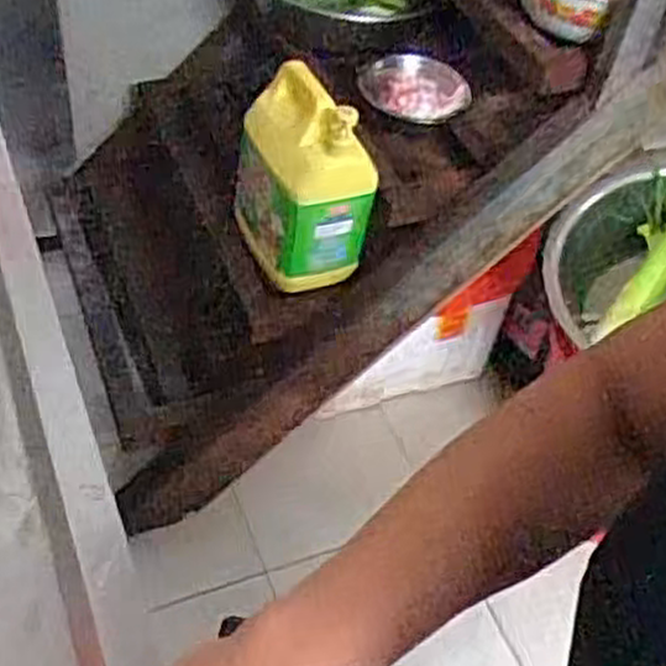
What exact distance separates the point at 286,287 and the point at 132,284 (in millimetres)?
289

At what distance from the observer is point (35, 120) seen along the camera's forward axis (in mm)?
1878

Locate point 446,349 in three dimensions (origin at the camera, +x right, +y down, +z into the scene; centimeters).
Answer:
(20.1, 2.8, 163.9)

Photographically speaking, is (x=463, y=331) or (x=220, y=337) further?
(x=463, y=331)

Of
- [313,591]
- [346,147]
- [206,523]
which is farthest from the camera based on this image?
[206,523]

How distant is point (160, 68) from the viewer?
6.349ft

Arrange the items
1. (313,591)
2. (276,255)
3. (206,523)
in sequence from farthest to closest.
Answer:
1. (206,523)
2. (276,255)
3. (313,591)

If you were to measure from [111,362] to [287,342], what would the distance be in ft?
1.118

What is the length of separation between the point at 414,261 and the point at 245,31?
1.824 ft

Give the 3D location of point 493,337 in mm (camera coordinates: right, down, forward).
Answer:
(291, 9, 1674)

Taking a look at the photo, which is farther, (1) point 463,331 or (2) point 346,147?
(1) point 463,331

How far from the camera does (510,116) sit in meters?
1.254

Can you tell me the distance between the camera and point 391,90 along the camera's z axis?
4.373ft

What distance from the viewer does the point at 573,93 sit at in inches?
48.08

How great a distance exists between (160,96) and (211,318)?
0.601 meters

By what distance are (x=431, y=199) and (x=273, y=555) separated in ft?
2.086

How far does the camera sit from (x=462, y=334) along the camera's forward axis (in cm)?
162.4

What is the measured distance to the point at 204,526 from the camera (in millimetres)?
1476

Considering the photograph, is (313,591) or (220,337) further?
(220,337)

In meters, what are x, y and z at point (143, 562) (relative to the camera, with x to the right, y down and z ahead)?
(-0.296, 0.359, 1.439)

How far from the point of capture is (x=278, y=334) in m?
1.383

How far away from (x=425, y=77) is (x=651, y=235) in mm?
412

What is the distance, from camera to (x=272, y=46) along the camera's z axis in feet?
5.445
